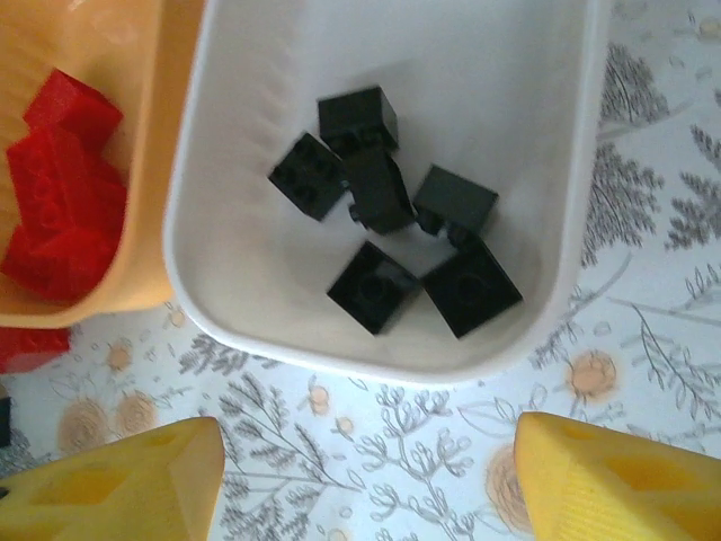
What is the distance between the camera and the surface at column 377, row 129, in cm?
20.1
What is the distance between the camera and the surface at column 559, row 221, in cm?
15.1
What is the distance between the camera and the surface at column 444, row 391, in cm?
20.8
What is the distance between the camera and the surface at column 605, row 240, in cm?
19.5
